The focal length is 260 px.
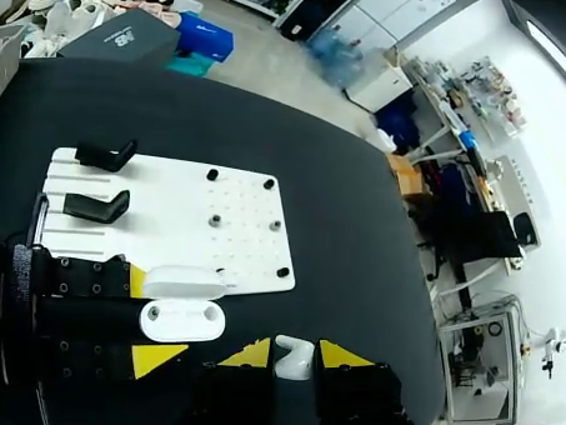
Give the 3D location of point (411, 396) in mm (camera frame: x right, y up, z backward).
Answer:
(240, -340, -360)

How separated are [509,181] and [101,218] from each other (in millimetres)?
3087

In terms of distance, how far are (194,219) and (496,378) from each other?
3.16 metres

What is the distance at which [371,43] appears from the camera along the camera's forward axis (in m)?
2.67

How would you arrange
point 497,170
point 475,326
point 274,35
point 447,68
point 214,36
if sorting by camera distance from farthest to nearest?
point 447,68 → point 274,35 → point 497,170 → point 475,326 → point 214,36

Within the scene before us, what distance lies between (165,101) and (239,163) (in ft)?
0.48

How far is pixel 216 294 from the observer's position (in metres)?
0.14

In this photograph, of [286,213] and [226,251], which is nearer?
[226,251]

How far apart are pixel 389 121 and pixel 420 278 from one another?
2.51 metres

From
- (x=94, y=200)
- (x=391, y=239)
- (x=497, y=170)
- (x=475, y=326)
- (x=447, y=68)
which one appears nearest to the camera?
(x=94, y=200)

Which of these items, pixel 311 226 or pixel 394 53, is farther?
pixel 394 53

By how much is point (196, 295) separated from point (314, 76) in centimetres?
270.9

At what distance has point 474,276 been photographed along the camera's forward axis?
217.9 cm

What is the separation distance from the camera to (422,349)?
43.1cm

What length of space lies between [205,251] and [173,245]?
36mm

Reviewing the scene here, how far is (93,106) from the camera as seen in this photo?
26.2cm

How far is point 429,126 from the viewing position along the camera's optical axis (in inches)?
106.61

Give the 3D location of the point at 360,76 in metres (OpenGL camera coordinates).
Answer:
(0.777, 1.437, -2.411)

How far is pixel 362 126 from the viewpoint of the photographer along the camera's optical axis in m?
2.51

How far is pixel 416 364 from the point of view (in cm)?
40.2

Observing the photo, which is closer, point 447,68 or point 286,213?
point 286,213

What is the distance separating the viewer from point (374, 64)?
7.395 ft

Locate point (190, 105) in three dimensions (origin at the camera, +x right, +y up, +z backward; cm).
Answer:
(-13.8, 16.2, -35.4)
